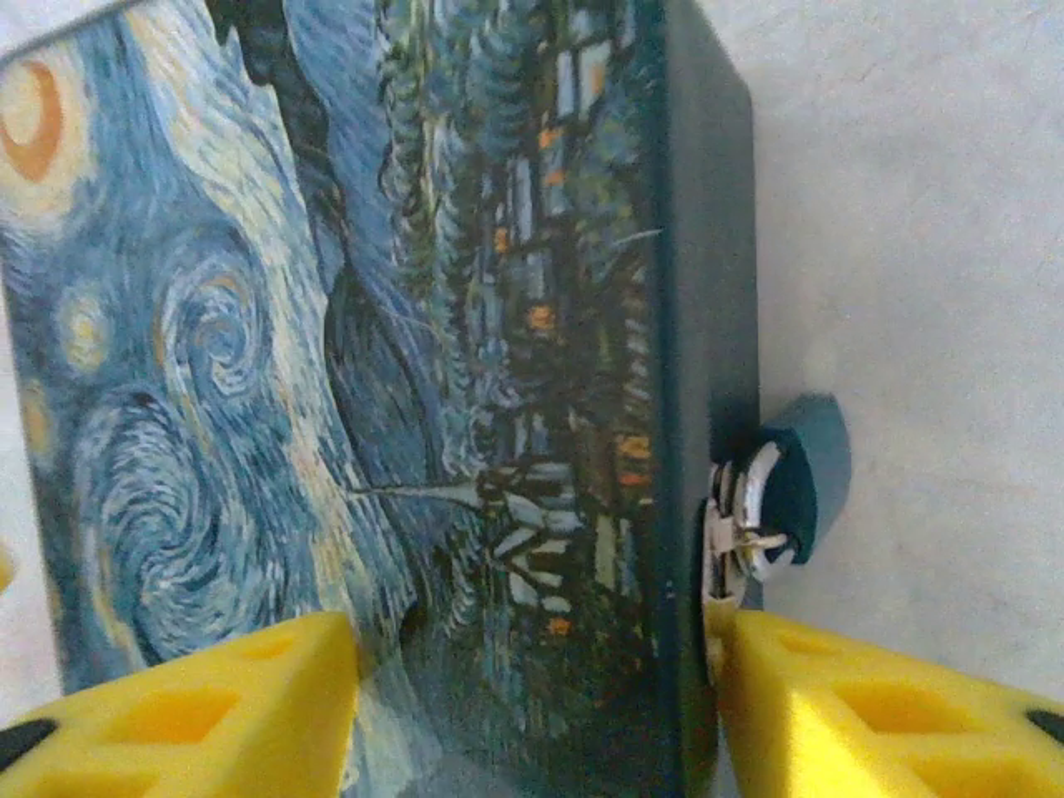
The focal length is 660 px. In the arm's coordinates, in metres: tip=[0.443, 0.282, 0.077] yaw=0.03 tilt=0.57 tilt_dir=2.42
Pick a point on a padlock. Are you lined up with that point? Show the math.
Padlock: at (782, 486)
Where the gripper would land: (534, 647)
Error right in the picture ≈ 0.031 m
Error up in the picture ≈ 0.021 m
Picture right, in the arm's axes = (cos(yaw), sin(yaw)) = (cos(0.03), sin(0.03)) = (1.000, 0.030)
Picture up, in the arm's axes = (-sin(yaw), cos(yaw)) = (-0.030, 1.000)
Move = error right × picture right + error up × picture up = 0.031 × (1.000, 0.030) + 0.021 × (-0.030, 1.000) = (0.030, 0.022) m
New position = tip + move = (0.443, 0.282) + (0.030, 0.022) = (0.473, 0.304) m
Length of the move = √(0.030² + 0.022²) = 0.037 m
Lined up (within 0.02 m)? 0.037 ≥ 0.02, so no
